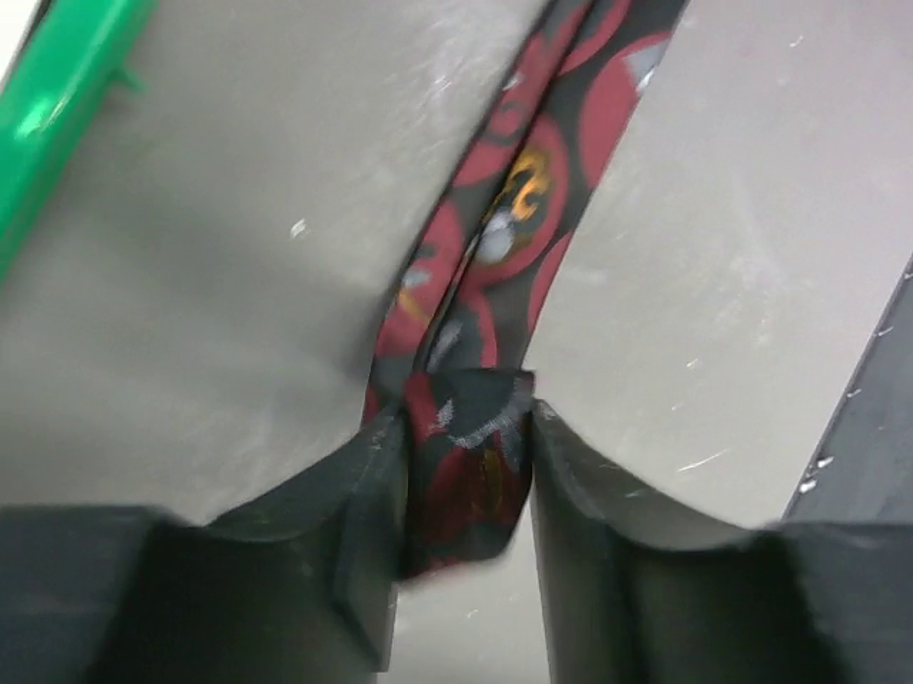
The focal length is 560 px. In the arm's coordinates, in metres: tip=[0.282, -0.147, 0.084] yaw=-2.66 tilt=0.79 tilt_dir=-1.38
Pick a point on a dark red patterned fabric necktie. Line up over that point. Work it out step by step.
Dark red patterned fabric necktie: pixel (495, 235)
Going straight down, the gripper lands at: (467, 414)
Gap right in the picture ~ 0.028 m
Gap up in the picture ~ 0.051 m
Picture right, in the arm's axes = (cos(yaw), sin(yaw)) = (cos(-2.66), sin(-2.66)) = (-0.886, -0.463)
Picture up, in the arm's axes = (-sin(yaw), cos(yaw)) = (0.463, -0.886)
Move = gap right * picture right + gap up * picture up = 0.028 * (-0.886, -0.463) + 0.051 * (0.463, -0.886) = (-0.001, -0.058) m
Target = tip + move = (0.282, -0.147) + (-0.001, -0.058) = (0.281, -0.205) m
Distance to move = sqrt((-0.001)**2 + (-0.058)**2) = 0.058 m
Lined up before moving (within 0.02 m)? 0.058 >= 0.02, so no
